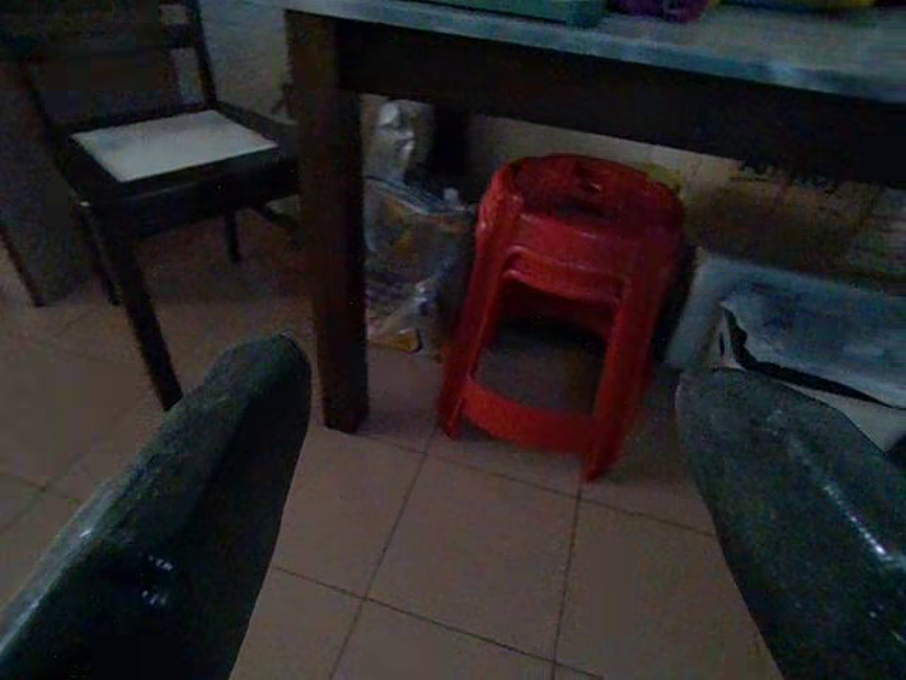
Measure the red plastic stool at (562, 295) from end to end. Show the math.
Real size: about 47.4 cm
Edges: (523, 444), (598, 160)
Size in pixels = sqrt((598 - 523)^2 + (444 - 160)^2) = 294 px
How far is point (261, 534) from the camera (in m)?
0.078
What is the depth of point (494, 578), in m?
0.856
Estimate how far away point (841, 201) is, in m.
0.965
